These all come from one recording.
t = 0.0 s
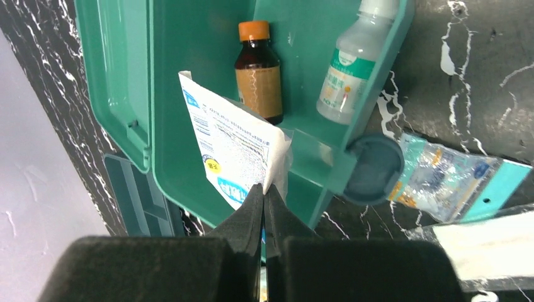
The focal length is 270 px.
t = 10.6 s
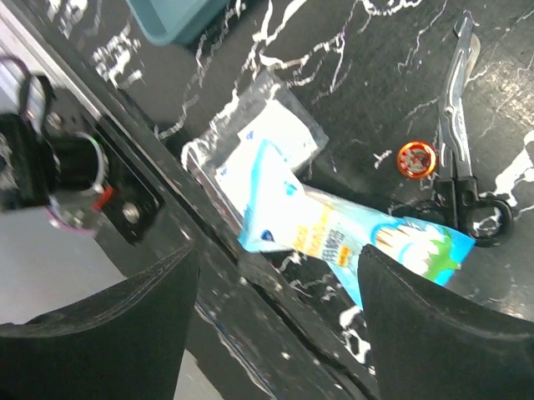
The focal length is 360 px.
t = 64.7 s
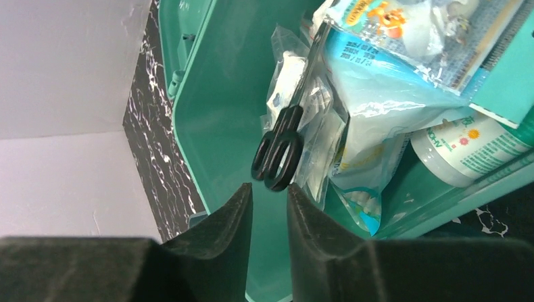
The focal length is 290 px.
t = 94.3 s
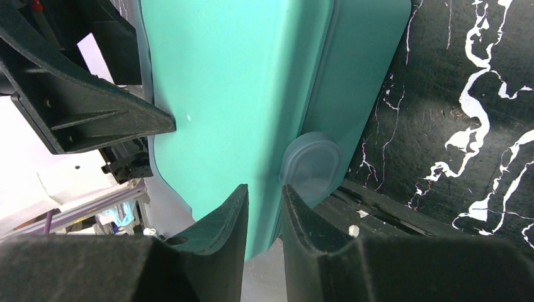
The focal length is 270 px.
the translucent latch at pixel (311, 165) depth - 0.161 metres
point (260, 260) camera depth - 0.488 metres
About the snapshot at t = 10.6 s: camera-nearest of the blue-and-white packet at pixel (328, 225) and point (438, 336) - point (438, 336)
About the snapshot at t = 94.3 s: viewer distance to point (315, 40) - 0.130 metres
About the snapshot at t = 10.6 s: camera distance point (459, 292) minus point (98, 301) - 0.156 metres
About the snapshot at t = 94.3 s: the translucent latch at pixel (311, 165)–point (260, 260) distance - 0.378 metres
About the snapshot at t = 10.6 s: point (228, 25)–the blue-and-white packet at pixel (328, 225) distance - 0.188 metres
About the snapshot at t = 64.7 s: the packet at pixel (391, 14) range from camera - 0.130 metres
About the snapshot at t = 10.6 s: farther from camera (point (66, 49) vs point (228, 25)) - point (66, 49)
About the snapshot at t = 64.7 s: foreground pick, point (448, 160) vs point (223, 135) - point (448, 160)
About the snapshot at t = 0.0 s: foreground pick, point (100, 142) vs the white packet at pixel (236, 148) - the white packet at pixel (236, 148)
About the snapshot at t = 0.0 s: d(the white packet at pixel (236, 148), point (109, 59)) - 0.266 metres
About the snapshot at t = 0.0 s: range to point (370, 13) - 0.194 metres
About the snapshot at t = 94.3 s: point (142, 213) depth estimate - 0.932 metres
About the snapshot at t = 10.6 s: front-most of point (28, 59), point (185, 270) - point (185, 270)
